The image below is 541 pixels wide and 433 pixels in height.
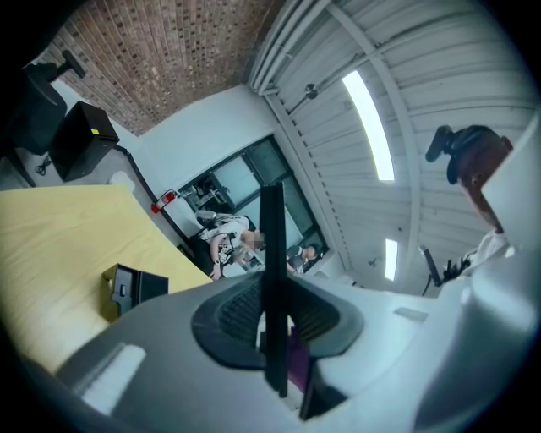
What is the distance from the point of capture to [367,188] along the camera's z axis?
5.781ft

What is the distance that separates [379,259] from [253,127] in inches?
151.26

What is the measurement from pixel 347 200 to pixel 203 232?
2548 millimetres

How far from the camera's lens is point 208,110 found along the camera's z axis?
65.43 inches

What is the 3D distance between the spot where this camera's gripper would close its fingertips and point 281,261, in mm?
17

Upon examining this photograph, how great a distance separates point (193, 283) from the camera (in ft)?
1.38

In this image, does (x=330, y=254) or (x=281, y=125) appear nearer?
(x=281, y=125)

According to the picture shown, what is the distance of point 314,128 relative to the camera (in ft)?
6.28

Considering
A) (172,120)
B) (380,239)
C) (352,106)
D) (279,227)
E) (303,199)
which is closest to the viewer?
(279,227)

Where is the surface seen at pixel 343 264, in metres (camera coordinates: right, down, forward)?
(2.303, 1.672, 3.576)

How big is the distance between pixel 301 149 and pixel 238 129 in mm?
1255

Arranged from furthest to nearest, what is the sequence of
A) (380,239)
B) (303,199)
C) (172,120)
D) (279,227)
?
(303,199) > (380,239) > (172,120) > (279,227)

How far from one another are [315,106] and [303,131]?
559 millimetres

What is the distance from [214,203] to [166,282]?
226.6 centimetres

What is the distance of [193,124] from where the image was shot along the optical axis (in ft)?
5.33

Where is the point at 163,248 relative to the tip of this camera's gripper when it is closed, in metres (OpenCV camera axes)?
(-0.423, 0.086, 0.284)

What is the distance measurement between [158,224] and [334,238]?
12.242 ft

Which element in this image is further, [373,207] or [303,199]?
[303,199]

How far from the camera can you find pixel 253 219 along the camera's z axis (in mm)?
2618

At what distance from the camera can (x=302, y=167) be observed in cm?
245.7

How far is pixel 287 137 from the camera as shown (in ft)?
7.48

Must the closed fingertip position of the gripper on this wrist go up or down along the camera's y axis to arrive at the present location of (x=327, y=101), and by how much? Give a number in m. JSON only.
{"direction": "up", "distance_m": 1.629}

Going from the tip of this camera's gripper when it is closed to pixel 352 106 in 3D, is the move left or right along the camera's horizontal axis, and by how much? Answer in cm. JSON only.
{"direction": "right", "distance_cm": 102.7}

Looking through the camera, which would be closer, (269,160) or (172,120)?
(172,120)

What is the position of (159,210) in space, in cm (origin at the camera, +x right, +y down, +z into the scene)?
(-163.3, -2.6, 150.6)

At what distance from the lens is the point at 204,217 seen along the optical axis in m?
1.62

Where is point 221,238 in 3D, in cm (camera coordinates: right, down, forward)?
(-53.5, 28.7, 128.6)
